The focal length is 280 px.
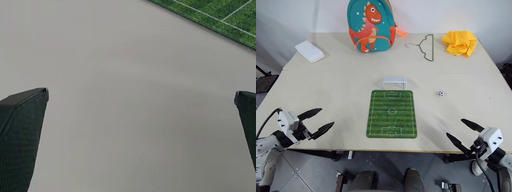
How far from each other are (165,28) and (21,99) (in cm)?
17.5

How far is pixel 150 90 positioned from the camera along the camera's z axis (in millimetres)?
187

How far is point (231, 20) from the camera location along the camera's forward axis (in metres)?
0.230

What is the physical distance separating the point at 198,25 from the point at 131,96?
9.6 centimetres

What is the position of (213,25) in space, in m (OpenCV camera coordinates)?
(0.070, -0.058, 0.228)

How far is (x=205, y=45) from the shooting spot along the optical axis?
0.704 feet

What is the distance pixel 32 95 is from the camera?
0.291ft

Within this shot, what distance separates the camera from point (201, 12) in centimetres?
24.2

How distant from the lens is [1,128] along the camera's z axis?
0.218 ft

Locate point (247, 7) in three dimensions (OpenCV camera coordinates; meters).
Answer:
(0.106, -0.079, 0.244)

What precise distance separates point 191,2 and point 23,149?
0.728ft

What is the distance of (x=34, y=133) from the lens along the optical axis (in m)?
0.089

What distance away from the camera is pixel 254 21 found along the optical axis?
228mm

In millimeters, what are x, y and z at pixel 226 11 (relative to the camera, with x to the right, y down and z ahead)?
(86, -74, 240)

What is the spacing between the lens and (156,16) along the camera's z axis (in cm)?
24.8
